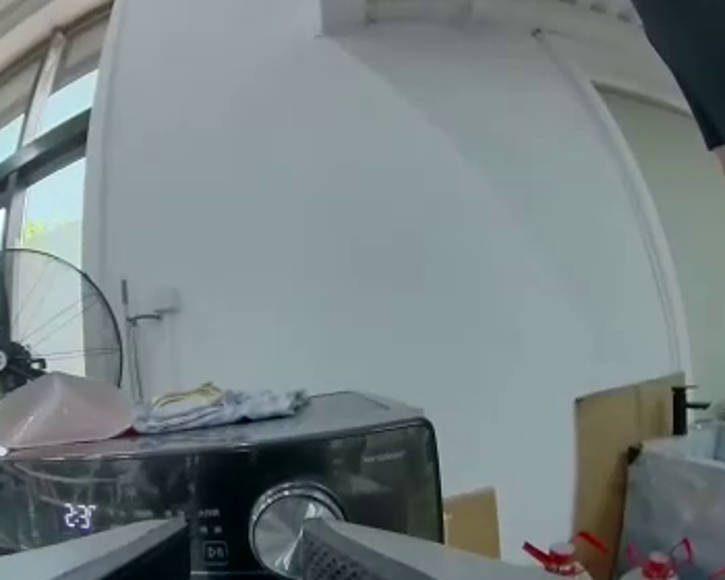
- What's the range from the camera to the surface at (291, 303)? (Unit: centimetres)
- 95.7 cm from the camera.
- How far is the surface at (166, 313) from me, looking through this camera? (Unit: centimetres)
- About 89.1 cm.
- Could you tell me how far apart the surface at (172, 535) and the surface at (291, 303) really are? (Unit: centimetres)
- Roughly 90.7 cm.
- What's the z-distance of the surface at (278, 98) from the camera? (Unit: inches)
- Close to 46.4 in.
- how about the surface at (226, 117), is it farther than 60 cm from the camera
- yes
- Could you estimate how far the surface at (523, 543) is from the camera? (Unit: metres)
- 0.870 m from the camera.
